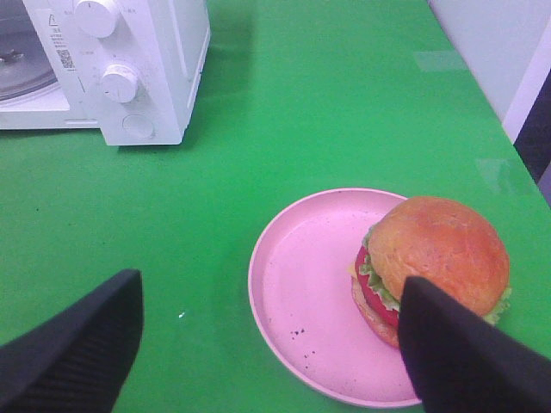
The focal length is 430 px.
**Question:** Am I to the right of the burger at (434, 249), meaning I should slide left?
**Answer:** no

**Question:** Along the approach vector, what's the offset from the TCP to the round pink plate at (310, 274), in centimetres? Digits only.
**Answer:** 25.0

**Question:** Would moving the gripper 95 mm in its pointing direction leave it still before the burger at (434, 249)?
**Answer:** yes

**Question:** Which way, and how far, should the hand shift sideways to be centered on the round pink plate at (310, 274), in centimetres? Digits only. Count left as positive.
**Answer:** -3.7

